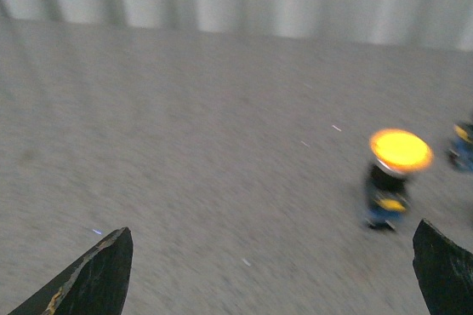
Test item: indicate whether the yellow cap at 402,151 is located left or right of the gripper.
right
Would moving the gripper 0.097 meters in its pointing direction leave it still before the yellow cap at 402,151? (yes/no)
Yes
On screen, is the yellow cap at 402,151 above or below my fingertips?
Above
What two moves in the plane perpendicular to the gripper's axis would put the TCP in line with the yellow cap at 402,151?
Right: 0.111 meters / down: 0.043 meters
